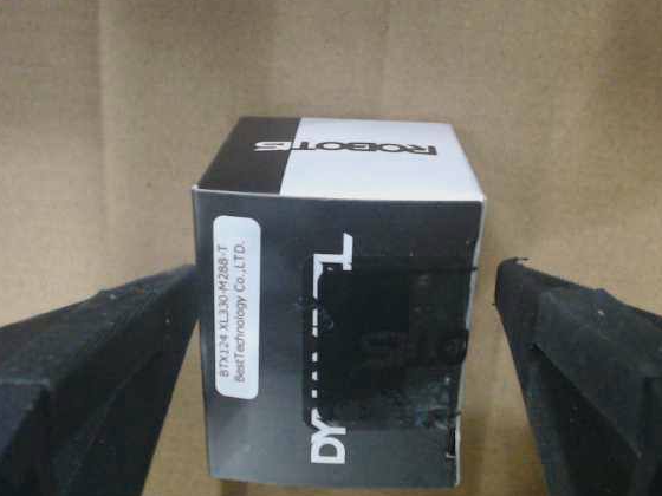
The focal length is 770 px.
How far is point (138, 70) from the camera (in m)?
0.171
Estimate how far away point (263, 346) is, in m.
0.134
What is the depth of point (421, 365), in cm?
13.4
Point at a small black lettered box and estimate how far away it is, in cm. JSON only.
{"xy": [339, 227], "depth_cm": 12.5}
